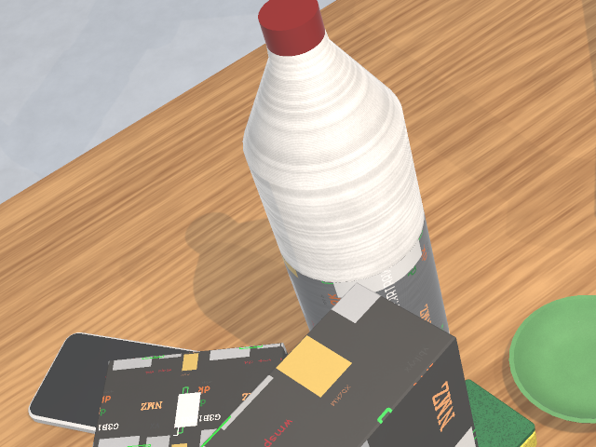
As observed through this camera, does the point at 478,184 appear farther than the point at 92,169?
No

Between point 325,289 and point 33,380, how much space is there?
0.999 ft

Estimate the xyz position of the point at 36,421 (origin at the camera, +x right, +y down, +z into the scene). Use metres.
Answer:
(-0.190, 0.144, 0.776)

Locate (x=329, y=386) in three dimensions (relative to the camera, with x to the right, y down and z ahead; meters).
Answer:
(0.012, 0.063, 0.410)

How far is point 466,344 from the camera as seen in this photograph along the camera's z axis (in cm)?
73.9

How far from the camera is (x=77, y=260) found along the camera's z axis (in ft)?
2.893

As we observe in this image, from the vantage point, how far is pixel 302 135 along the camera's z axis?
0.534m

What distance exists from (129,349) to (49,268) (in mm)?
132

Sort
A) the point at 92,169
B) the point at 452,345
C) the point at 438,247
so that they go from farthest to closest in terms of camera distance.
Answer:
the point at 92,169 → the point at 438,247 → the point at 452,345

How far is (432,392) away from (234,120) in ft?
1.874

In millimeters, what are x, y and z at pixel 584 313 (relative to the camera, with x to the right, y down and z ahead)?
(193, 60, 718)

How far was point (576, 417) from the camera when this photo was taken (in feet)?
2.181

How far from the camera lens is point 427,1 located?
3.300 ft

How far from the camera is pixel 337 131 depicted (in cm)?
53.3

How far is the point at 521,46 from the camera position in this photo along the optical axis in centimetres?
93.3

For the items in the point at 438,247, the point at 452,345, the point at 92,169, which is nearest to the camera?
the point at 452,345

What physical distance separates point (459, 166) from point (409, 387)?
0.473 meters

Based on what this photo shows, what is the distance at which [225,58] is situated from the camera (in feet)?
7.796

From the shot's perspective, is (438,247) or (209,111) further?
(209,111)

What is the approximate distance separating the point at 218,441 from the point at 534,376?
349mm

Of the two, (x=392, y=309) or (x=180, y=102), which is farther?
(x=180, y=102)

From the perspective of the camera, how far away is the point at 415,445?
42.5cm

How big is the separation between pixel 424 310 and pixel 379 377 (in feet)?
0.785
